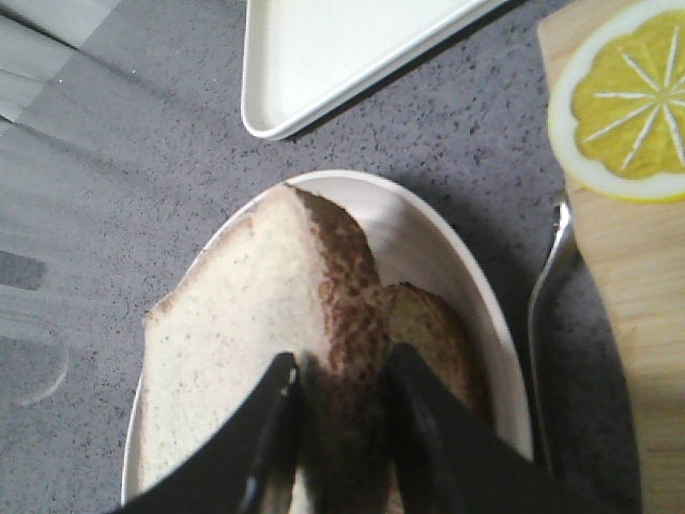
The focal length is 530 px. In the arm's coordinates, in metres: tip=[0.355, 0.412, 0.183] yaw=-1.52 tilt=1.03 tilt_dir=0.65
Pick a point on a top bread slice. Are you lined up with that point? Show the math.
Top bread slice: at (284, 281)
Going straight down, the gripper lands at: (352, 389)
Gap right in the image ~ -0.011 m
Gap up in the image ~ 0.026 m
Image right, in the arm's axes = (cos(yaw), sin(yaw)) = (cos(-1.52), sin(-1.52)) = (0.051, -0.999)
Image up, in the arm's axes = (-sin(yaw), cos(yaw)) = (0.999, 0.051)
Move = gap right * image right + gap up * image up = -0.011 * (0.051, -0.999) + 0.026 * (0.999, 0.051) = (0.025, 0.012) m
Target = tip + move = (0.355, 0.412) + (0.025, 0.012) = (0.380, 0.424) m
Length of the move = sqrt(0.025**2 + 0.012**2) = 0.028 m
Lined up (within 0.02 m)? 0.028 >= 0.02, so no
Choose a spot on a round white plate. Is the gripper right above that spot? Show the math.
Round white plate: at (417, 251)
Going straight down, the gripper lands at: (352, 389)
Gap right in the image ~ -0.014 m (measured in the arm's xy plane; from this camera angle, the point appears right of the landing spot)
Gap up in the image ~ 0.054 m
Image right, in the arm's axes = (cos(yaw), sin(yaw)) = (cos(-1.52), sin(-1.52)) = (0.051, -0.999)
Image up, in the arm's axes = (-sin(yaw), cos(yaw)) = (0.999, 0.051)
Move = gap right * image right + gap up * image up = -0.014 * (0.051, -0.999) + 0.054 * (0.999, 0.051) = (0.053, 0.017) m
Target = tip + move = (0.355, 0.412) + (0.053, 0.017) = (0.408, 0.429) m
Length of the move = sqrt(0.053**2 + 0.017**2) = 0.056 m
Lined up (within 0.02 m)? 0.056 >= 0.02, so no
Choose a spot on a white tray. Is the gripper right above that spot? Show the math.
White tray: at (315, 53)
Going straight down, the gripper lands at: (352, 389)
Gap right in the image ~ -0.079 m
Gap up in the image ~ 0.196 m
Image right, in the arm's axes = (cos(yaw), sin(yaw)) = (cos(-1.52), sin(-1.52)) = (0.051, -0.999)
Image up, in the arm's axes = (-sin(yaw), cos(yaw)) = (0.999, 0.051)
Move = gap right * image right + gap up * image up = -0.079 * (0.051, -0.999) + 0.196 * (0.999, 0.051) = (0.192, 0.089) m
Target = tip + move = (0.355, 0.412) + (0.192, 0.089) = (0.547, 0.501) m
Length of the move = sqrt(0.192**2 + 0.089**2) = 0.212 m
Lined up (within 0.02 m)? 0.212 >= 0.02, so no
